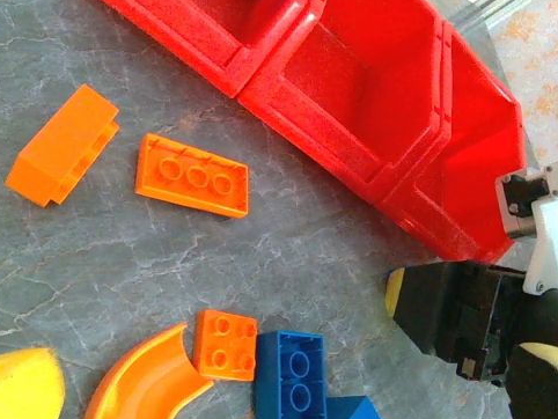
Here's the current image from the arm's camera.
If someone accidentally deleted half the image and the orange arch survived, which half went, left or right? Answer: right
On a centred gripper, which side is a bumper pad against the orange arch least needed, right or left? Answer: right
